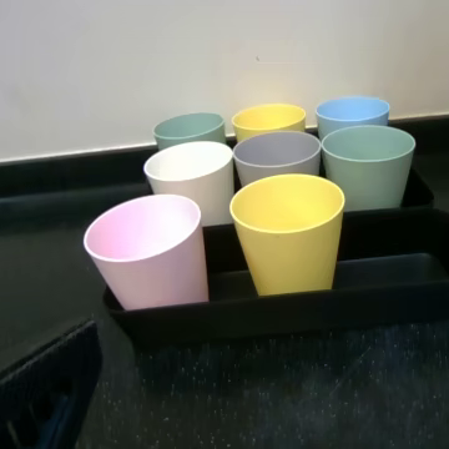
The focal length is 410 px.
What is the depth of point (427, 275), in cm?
34.4
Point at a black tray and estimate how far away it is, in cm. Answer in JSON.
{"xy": [410, 268], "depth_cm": 35.2}
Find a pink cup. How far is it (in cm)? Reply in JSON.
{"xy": [145, 243], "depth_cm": 33.4}
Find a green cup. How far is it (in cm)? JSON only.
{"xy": [367, 150], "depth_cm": 42.0}
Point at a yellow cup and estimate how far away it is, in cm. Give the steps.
Pixel: (263, 119)
Endpoints: (234, 125), (304, 114)
Span in the image = √((304 - 234)² + (125 - 114)²) = 71 px
Physical span ≈ 8.4 cm
Depth = focal length · physical span / span in the image = 410 · 8.4 / 71 = 48.5 cm
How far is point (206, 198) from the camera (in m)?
0.362
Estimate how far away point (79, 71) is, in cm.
52.3
